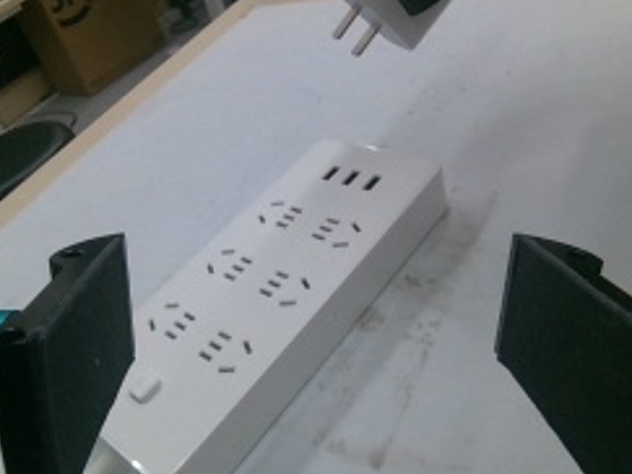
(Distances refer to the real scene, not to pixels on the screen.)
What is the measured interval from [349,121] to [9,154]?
0.983 metres

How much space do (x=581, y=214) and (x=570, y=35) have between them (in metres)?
0.206

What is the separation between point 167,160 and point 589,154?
0.298 metres

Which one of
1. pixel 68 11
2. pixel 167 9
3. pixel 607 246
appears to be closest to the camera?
pixel 607 246

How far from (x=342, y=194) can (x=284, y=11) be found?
0.409 m

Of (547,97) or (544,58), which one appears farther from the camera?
(544,58)

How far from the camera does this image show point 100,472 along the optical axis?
9.61 inches

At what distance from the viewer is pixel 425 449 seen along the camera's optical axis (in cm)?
22.2

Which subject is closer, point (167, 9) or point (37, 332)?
point (37, 332)

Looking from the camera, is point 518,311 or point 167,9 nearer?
point 518,311

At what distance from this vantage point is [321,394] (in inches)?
9.89

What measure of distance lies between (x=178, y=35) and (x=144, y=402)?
9.747 ft

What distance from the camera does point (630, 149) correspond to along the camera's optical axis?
1.078ft

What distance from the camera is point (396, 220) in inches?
11.19

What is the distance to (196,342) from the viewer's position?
9.91 inches

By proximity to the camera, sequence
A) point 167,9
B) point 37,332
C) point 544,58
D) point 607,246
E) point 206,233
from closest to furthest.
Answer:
point 37,332 < point 607,246 < point 206,233 < point 544,58 < point 167,9

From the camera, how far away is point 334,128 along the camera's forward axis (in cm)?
42.4

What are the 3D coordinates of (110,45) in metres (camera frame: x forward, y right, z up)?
(2.650, -0.980, 0.909)

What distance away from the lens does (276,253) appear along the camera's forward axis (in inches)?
11.25

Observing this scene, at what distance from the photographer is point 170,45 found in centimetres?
285.7

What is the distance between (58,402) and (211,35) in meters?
0.641

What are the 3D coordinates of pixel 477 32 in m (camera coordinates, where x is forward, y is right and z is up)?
(0.484, 0.130, 0.167)

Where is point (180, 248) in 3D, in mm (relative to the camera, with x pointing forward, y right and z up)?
(357, -87, -8)
